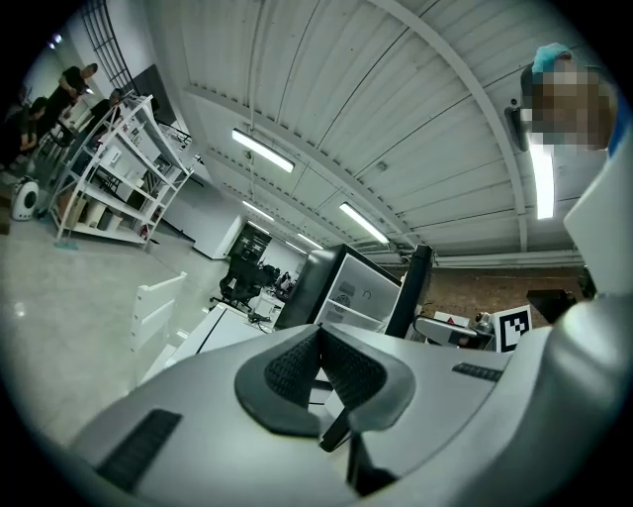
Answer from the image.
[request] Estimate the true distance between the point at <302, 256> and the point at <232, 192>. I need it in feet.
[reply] approx. 10.1 feet
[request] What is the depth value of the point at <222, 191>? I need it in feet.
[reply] approx. 13.7 feet
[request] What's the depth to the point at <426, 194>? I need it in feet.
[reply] approx. 5.9 feet
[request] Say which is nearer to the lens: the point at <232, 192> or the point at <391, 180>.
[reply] the point at <391, 180>
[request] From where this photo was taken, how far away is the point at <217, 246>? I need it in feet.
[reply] approx. 13.8 feet
